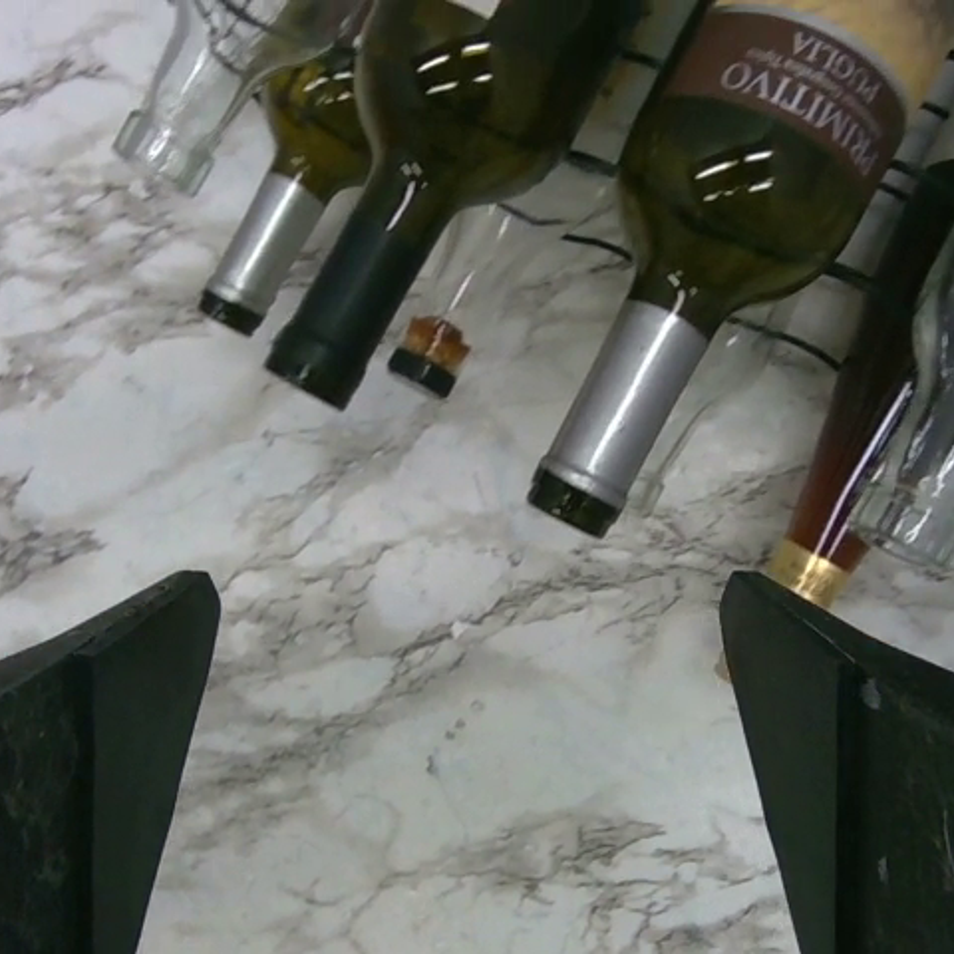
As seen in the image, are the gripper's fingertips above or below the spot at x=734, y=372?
below

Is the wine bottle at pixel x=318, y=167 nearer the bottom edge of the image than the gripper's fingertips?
no

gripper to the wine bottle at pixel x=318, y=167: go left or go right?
left

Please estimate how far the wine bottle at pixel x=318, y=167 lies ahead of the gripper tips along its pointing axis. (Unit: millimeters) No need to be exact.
261

